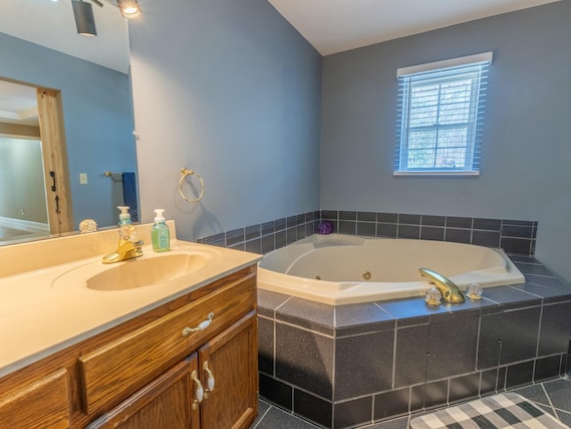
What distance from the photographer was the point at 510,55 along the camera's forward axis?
2289mm

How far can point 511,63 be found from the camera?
7.52 feet

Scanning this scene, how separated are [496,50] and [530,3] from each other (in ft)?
1.05

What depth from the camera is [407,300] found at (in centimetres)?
147

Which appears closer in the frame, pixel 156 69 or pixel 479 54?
pixel 156 69

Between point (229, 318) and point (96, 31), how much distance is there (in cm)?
125

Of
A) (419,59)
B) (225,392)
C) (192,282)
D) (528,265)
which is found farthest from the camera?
(419,59)

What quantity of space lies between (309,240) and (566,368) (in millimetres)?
1840

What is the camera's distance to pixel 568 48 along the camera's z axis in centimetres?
215

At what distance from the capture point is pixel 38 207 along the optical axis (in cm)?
105

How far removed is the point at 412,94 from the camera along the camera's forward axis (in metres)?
2.64

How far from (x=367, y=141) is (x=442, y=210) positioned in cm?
91

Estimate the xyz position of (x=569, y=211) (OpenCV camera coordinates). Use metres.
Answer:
(2.08, -0.02, 2.24)

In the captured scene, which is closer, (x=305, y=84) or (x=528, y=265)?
(x=528, y=265)

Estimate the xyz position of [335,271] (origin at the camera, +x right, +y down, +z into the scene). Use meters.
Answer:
(0.43, 0.49, 2.58)

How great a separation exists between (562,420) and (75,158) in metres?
2.38

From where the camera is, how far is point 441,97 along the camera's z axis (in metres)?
2.54

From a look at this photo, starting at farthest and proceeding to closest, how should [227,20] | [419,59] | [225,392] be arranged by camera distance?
[419,59] → [227,20] → [225,392]

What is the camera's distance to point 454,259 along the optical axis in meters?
2.47

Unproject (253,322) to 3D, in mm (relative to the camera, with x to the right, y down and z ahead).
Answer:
(-126, 420, 1163)

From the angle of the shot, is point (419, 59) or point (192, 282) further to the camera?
point (419, 59)

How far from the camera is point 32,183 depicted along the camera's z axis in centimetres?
104

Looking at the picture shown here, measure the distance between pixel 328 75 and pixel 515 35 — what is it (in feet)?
4.79
